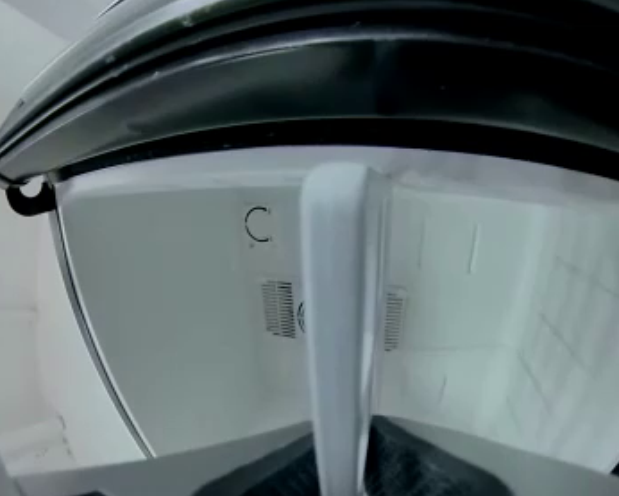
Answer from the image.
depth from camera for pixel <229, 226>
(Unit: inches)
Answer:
14.0 in.
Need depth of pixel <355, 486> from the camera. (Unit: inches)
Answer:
Maybe 2.8 in.
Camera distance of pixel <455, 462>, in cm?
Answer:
The depth is 5.4 cm.
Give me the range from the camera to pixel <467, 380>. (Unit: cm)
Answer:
Maybe 30.6 cm.
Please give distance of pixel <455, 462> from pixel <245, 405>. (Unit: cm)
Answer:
Just about 41.4 cm.
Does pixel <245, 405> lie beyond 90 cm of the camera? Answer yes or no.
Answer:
No
